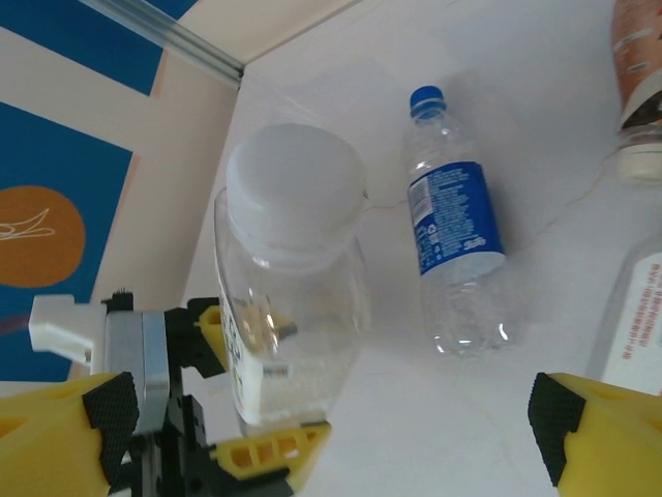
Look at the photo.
point [333, 44] or the blue-labelled bottle near [455, 223] nearer to camera
Answer: the blue-labelled bottle near [455, 223]
point [461, 108] or point [637, 408] nearer to camera
Answer: point [637, 408]
point [514, 328] or point [253, 106] nearer to camera
Answer: point [514, 328]
